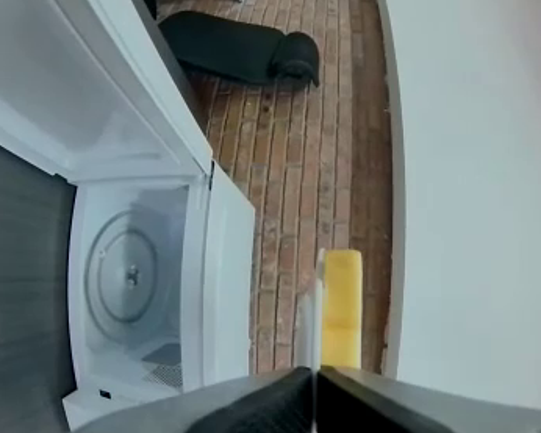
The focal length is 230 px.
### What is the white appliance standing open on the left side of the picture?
It is a microwave oven.

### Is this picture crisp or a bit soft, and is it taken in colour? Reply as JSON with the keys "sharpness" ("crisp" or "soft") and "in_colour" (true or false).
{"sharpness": "soft", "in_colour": true}

### What's the range from the camera to the turntable at (128, 272)? A rough figure will do. Reply in plain English.
The turntable at (128, 272) lies at roughly 17 inches from the camera.

### At what distance from the camera does the point at (347, 236) appear? A rough figure will do. Reply in plain English.
The camera sees the point at (347, 236) at a depth of 30 inches.

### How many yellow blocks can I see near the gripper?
There is one yellow block.

